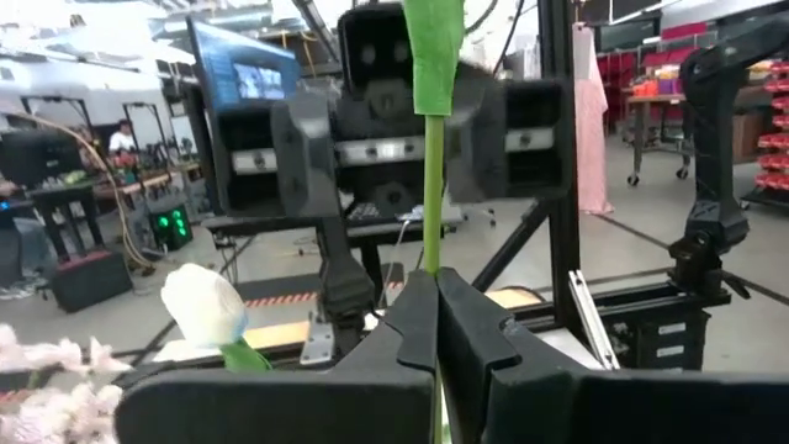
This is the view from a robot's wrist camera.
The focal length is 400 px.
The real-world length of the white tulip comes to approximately 0.046 m.
